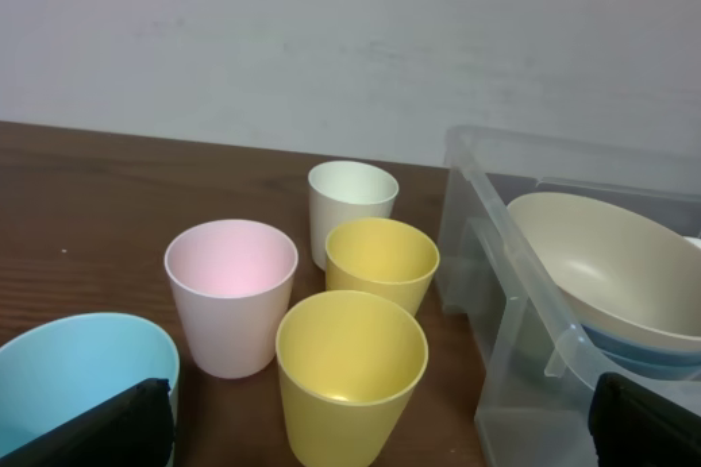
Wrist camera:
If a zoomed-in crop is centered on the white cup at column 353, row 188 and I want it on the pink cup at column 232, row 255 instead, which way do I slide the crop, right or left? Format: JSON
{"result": "left"}
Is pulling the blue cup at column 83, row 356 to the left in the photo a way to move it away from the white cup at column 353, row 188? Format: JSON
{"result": "yes"}
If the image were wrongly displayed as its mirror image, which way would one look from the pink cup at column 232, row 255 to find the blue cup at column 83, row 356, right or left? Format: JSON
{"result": "right"}
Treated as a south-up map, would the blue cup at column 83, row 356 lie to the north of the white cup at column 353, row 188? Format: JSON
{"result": "yes"}
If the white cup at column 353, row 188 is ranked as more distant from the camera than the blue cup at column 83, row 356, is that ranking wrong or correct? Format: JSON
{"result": "correct"}
